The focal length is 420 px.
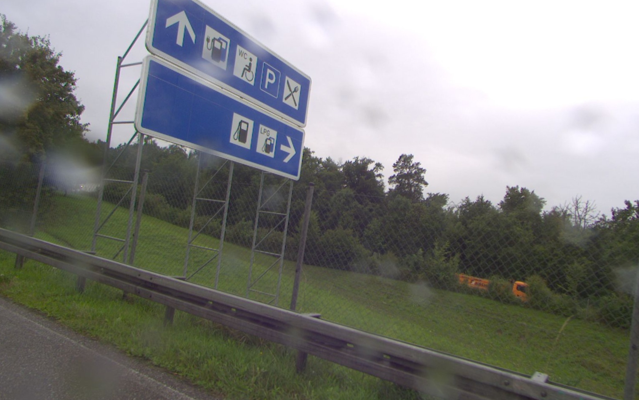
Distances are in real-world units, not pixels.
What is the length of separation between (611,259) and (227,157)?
61.2 meters

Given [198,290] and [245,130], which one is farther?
[198,290]

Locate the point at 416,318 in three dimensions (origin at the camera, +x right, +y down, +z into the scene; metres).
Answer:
(8.46, 9.95, 35.39)

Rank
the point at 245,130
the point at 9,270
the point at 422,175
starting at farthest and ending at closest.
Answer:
the point at 422,175, the point at 245,130, the point at 9,270

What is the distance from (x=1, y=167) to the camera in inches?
967

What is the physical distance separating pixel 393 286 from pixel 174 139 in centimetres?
3715

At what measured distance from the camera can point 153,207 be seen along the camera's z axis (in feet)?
252

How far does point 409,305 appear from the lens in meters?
38.7

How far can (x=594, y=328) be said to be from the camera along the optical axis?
106 ft

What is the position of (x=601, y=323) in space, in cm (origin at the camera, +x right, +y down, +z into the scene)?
(2349, 984, 3277)

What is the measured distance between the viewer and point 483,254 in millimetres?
55038

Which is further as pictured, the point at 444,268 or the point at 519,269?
the point at 519,269

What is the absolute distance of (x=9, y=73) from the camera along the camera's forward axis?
941 inches

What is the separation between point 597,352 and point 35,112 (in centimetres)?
3907

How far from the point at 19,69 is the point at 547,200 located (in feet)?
225

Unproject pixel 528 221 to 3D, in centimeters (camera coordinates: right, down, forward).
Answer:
(3167, 313, 6105)

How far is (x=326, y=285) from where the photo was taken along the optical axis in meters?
43.0

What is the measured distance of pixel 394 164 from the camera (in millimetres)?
75872

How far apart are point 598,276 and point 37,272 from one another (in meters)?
66.2

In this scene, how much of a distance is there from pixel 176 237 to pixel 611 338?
4930cm

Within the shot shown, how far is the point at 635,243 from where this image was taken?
145ft

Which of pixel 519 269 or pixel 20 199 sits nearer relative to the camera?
pixel 20 199

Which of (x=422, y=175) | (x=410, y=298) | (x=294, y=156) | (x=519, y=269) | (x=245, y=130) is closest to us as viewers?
(x=245, y=130)
